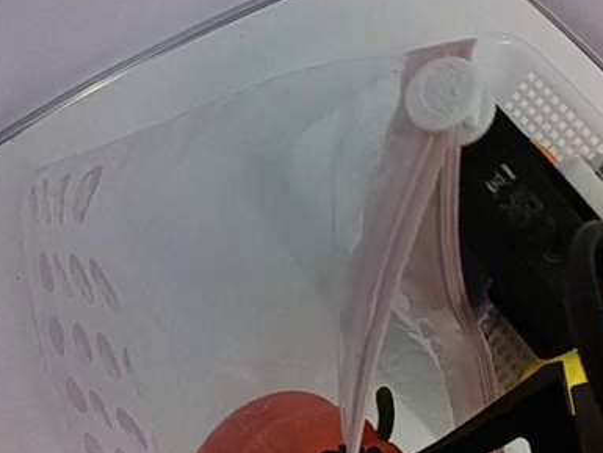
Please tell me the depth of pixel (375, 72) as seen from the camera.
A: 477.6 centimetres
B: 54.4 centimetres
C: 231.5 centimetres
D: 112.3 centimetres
B
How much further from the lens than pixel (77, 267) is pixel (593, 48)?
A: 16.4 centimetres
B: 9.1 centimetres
A
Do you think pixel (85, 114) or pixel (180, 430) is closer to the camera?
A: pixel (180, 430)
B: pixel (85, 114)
A
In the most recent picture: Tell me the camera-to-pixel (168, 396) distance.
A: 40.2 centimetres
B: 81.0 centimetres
A
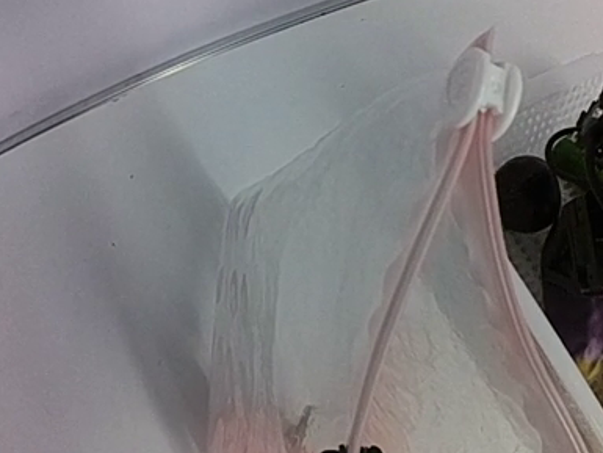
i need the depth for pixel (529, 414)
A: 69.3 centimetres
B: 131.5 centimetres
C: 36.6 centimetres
C
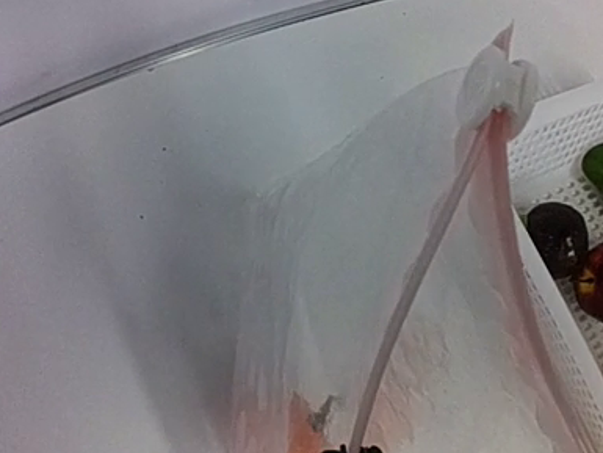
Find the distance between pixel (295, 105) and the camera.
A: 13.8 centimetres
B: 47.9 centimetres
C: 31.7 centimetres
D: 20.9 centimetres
B
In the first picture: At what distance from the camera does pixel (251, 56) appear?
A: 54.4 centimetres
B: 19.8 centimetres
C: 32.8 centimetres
A
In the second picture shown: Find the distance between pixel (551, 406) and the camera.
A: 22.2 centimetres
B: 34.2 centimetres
B
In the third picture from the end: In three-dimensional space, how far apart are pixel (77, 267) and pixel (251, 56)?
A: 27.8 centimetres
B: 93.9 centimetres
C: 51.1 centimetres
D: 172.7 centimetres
A
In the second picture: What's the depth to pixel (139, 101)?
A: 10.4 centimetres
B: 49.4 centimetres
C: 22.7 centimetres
B
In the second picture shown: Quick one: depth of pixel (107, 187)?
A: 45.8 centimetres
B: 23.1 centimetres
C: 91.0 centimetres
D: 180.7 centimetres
A
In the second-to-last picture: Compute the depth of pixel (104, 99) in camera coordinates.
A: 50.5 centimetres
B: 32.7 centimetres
A
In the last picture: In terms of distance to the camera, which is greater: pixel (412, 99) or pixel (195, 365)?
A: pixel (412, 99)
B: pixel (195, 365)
A
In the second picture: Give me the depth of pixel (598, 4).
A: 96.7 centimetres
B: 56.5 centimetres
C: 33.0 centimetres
B
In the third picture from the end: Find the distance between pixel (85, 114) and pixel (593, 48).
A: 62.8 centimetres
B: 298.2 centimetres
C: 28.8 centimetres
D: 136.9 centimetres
A
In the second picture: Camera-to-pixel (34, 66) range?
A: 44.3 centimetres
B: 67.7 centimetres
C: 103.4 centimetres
A
